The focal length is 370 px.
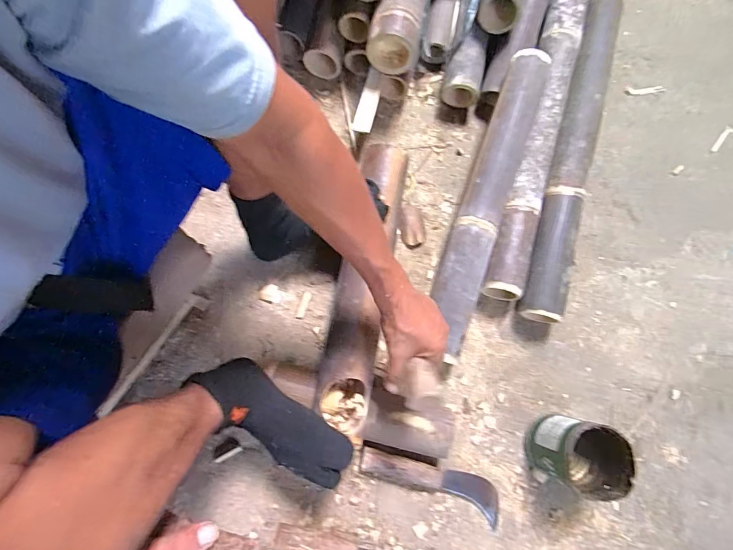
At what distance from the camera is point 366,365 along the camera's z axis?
537 mm

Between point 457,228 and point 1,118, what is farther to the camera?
point 457,228

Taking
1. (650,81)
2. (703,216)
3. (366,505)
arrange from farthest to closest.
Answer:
(650,81), (703,216), (366,505)

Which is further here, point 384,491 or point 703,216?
point 703,216

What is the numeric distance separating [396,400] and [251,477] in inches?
10.31

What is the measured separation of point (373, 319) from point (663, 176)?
64.6cm

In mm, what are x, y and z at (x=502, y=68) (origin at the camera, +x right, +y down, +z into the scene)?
(244, -371, 668)

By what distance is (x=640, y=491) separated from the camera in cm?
60.8

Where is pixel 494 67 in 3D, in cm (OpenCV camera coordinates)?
(23.3, -37.8, 67.8)

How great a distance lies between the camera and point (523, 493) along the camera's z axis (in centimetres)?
59.9

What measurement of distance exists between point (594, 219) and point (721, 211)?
9.60 inches

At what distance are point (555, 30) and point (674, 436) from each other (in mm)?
763

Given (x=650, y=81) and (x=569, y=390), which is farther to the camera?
(x=650, y=81)

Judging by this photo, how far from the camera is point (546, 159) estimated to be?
64.5cm

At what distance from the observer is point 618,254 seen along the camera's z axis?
2.258 ft

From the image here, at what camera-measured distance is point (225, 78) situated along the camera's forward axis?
9.09 inches

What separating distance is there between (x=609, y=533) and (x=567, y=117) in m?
0.71

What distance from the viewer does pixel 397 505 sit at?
592 millimetres

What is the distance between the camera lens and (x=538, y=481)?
0.60 metres

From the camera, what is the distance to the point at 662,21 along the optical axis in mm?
812

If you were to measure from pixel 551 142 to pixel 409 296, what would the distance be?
0.43m

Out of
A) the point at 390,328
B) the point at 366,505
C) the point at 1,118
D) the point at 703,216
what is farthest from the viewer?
the point at 703,216

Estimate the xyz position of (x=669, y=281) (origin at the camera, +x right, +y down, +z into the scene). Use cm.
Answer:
(55.5, 1.2, 68.0)
